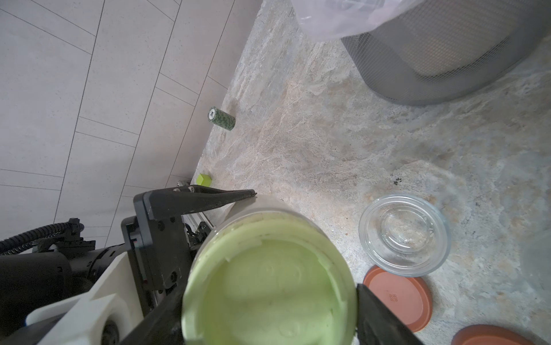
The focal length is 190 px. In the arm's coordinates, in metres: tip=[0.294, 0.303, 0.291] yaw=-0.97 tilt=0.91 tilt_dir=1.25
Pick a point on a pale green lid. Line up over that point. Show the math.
Pale green lid: at (268, 283)
Where the gripper would land: (272, 291)
Offset right in the picture ≈ 0.000 m
Offset up in the picture ≈ 0.004 m
Picture right, in the arm's axes = (cos(yaw), sin(yaw)) = (cos(-0.97), sin(-0.97)) = (0.565, -0.825)
Picture up, in the arm's axes = (-sin(yaw), cos(yaw)) = (0.825, 0.565)
Move = offset right × picture right + offset up × picture up = 0.000 × (0.565, -0.825) + 0.004 × (0.825, 0.565) = (0.003, 0.002) m
Goal = tip + move = (0.294, 0.303) + (0.003, 0.002) = (0.297, 0.305) m
Length of the move = √(0.003² + 0.002²) = 0.004 m
Lined up before moving (within 0.02 m)? 0.004 < 0.02, so yes
